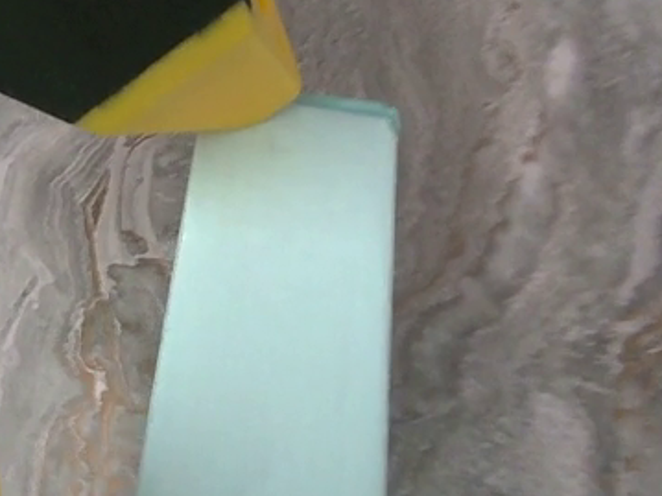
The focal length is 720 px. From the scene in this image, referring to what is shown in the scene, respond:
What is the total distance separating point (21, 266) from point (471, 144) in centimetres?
16.5

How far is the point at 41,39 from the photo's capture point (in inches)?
4.09

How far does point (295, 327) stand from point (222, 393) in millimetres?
16

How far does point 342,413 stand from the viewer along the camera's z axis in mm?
121

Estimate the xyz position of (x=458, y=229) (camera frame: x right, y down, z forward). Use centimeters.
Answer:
(4.6, -0.7, 26.1)

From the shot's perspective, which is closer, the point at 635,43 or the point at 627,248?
the point at 627,248

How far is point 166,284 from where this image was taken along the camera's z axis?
0.234 metres

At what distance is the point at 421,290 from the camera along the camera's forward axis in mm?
250

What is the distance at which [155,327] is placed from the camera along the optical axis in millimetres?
228

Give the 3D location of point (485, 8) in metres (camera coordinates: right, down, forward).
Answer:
(0.066, -0.103, 0.300)

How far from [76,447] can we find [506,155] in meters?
0.180

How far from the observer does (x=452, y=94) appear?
28.1cm

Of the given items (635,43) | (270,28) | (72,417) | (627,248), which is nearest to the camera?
(270,28)

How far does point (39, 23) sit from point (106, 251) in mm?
139

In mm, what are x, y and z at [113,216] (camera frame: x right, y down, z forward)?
(-72, -11, 238)

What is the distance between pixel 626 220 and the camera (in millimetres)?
276

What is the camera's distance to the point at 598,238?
0.890 feet

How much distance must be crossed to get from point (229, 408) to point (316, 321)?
0.020m

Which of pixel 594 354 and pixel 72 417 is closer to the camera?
pixel 72 417

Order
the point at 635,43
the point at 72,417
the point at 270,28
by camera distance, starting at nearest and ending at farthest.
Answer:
the point at 270,28, the point at 72,417, the point at 635,43

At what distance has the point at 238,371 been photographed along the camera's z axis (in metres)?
0.122

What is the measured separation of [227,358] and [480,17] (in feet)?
0.736

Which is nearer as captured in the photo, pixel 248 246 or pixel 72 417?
pixel 248 246
